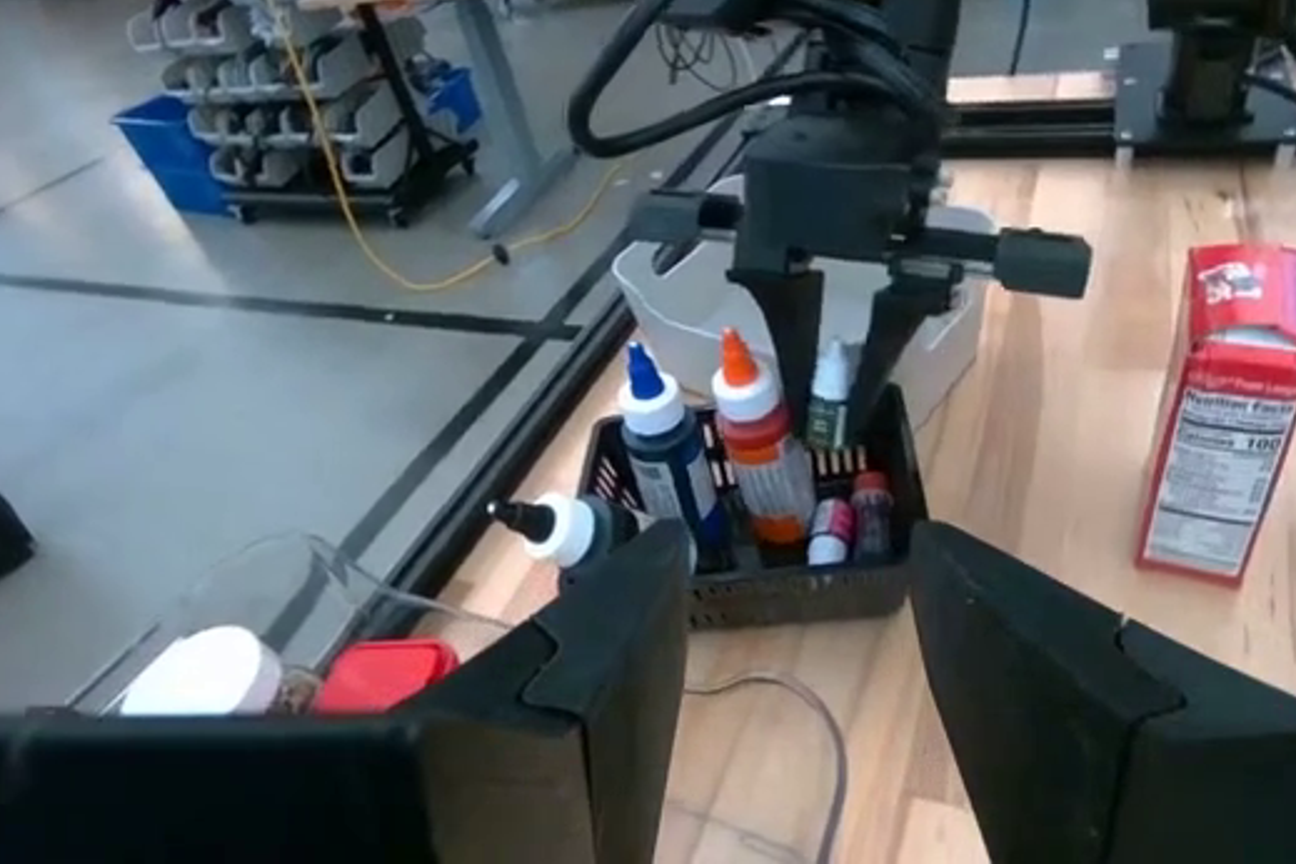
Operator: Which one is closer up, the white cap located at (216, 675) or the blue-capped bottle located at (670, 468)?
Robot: The white cap is closer to the camera.
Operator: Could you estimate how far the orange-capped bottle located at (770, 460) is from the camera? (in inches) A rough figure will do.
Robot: The depth is 14 inches.
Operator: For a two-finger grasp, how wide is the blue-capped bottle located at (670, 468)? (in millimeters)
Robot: I'd say 33 millimeters.
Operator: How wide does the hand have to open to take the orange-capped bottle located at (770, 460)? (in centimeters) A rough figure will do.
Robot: Looks like 3 centimeters.
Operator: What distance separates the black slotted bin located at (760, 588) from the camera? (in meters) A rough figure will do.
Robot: Looks like 0.34 meters.
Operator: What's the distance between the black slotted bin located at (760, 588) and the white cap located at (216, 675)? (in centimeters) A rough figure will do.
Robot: The distance is about 20 centimeters.
